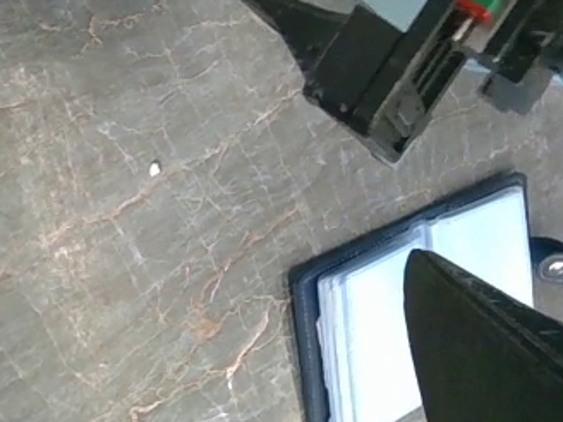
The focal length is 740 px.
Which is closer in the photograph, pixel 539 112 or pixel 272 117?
pixel 272 117

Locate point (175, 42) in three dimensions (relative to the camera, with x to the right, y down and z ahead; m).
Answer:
(-0.042, -0.066, 0.283)

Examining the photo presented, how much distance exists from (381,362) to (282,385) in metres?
0.05

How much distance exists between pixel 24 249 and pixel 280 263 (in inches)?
4.74

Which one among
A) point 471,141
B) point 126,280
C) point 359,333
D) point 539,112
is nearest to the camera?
point 126,280

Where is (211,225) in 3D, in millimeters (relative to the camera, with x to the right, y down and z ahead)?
(-31, 6, 315)

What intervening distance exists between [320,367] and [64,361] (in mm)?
129

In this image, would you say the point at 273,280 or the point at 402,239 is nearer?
the point at 273,280

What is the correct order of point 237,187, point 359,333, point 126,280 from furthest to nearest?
1. point 359,333
2. point 237,187
3. point 126,280

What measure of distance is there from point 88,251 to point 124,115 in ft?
0.18

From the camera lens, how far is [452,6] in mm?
150

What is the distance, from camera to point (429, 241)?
1.259 ft

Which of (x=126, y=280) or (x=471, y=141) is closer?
(x=126, y=280)

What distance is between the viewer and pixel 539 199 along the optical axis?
446 mm

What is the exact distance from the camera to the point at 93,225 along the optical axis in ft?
0.92

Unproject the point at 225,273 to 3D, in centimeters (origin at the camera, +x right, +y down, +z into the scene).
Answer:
(-2.5, 2.7, 32.5)

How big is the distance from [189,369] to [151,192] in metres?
0.08

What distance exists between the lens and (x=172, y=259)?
30.7 cm

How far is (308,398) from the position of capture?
0.37m

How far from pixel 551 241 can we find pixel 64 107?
0.29m

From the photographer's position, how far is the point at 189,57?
0.29 metres

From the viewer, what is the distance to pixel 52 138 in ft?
0.86

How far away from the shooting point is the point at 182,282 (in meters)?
0.31
